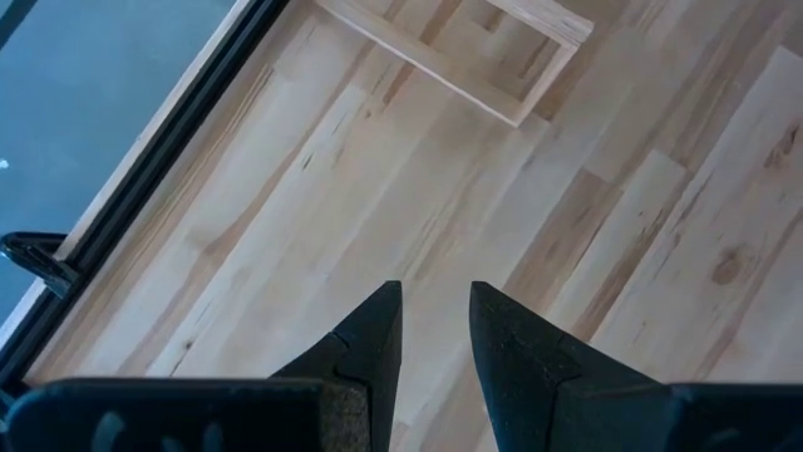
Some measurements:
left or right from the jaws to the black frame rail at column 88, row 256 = left
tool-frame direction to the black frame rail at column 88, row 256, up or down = down
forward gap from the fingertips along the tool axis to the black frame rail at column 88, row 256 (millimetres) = 239
